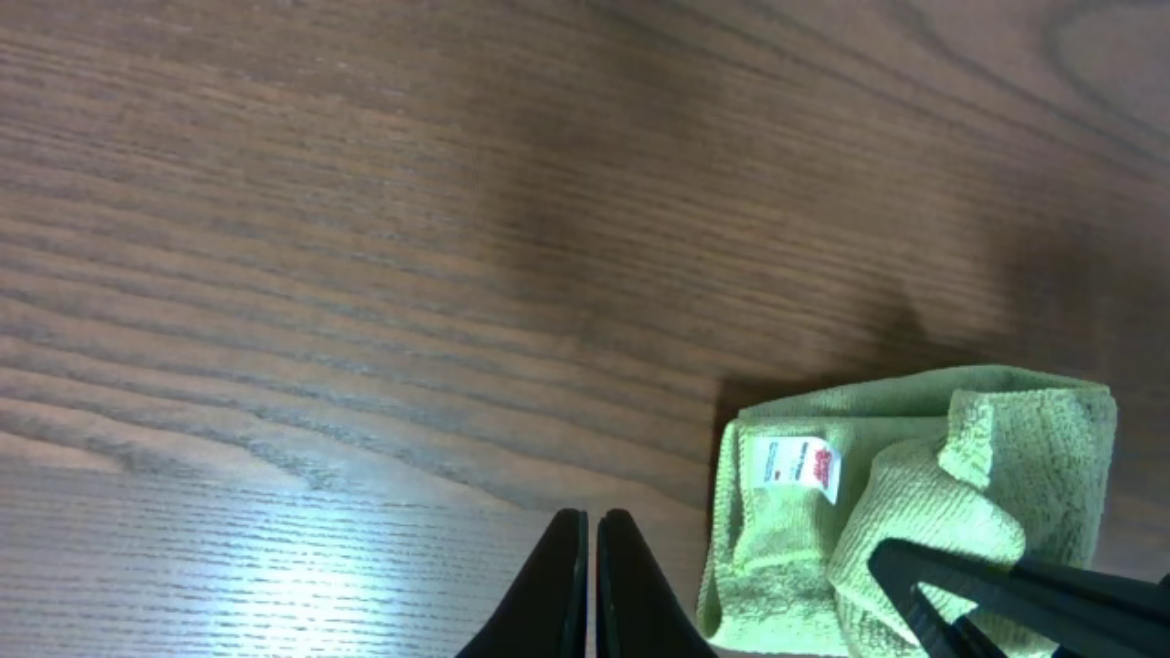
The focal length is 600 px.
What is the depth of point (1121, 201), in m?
0.29
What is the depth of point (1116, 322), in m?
0.29
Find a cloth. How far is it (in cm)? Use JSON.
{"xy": [973, 446], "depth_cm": 18.7}
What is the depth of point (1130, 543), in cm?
29.9
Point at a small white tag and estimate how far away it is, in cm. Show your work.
Pixel: (797, 459)
Edge pixels: (754, 455), (838, 473)
Size in pixels = sqrt((838 - 754)^2 + (473 - 455)^2) = 86 px
True size: about 3.3 cm
Depth = focal length * true size / size in pixels = 600 * 3.3 / 86 = 23.0 cm
